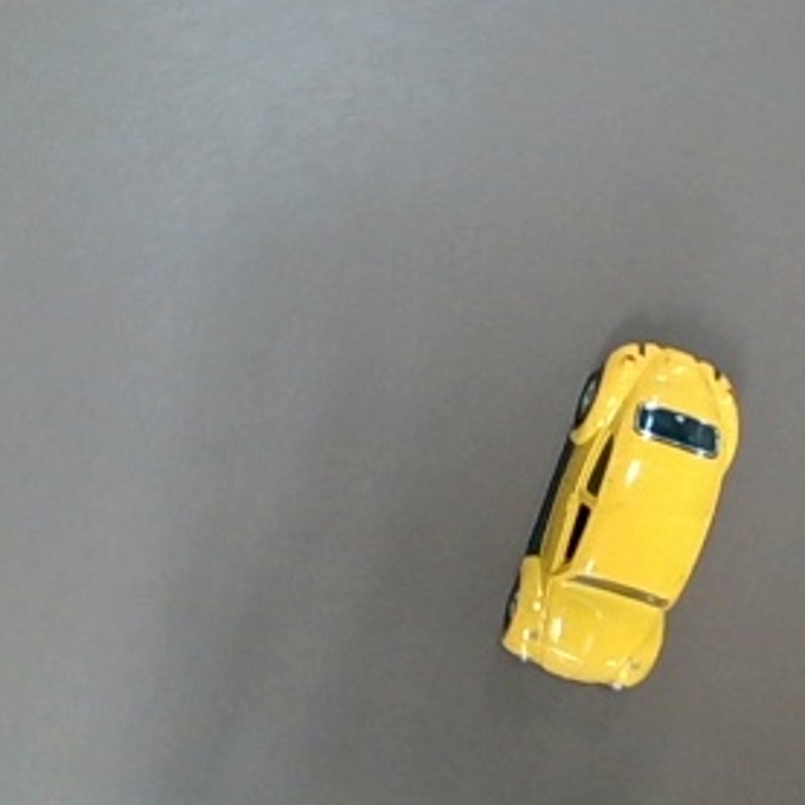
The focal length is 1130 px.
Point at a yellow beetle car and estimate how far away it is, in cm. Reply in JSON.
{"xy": [623, 524], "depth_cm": 32.5}
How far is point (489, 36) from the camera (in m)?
0.326
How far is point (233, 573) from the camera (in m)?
0.348
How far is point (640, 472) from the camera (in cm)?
32.3
